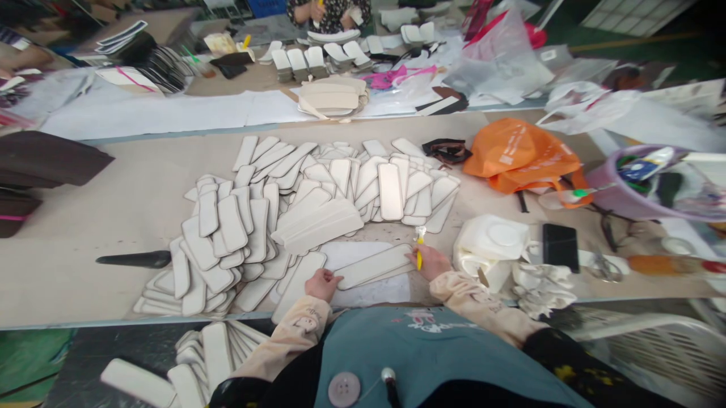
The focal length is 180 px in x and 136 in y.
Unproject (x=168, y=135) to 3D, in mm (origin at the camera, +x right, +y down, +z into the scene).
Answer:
(-879, -452, 812)

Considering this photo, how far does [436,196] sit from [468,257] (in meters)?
0.249

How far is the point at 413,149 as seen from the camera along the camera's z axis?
2.218 ft

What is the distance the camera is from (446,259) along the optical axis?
0.437m

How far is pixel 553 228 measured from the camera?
53.8 cm

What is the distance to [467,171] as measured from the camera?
60.8 centimetres

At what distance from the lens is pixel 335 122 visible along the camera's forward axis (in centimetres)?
78.2

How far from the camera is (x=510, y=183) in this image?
20.49 inches

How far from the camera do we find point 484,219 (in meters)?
0.447

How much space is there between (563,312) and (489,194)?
0.740 meters

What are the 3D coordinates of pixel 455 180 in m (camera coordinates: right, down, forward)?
(0.332, -0.129, 0.597)

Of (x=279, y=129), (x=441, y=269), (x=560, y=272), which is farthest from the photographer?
(x=279, y=129)

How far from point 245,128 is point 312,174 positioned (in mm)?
544

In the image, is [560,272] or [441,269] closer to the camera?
[441,269]

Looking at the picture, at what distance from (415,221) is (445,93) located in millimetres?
843

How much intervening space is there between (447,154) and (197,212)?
0.911 meters

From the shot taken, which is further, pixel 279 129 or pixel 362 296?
pixel 279 129

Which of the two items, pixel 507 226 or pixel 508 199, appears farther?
pixel 508 199

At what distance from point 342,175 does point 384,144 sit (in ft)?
0.960

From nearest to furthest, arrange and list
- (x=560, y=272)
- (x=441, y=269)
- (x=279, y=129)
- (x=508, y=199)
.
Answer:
(x=441, y=269) → (x=560, y=272) → (x=508, y=199) → (x=279, y=129)

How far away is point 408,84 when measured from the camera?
2.507 feet

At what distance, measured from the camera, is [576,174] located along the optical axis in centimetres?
54.0

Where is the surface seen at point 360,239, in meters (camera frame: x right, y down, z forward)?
(0.009, 0.123, 0.544)
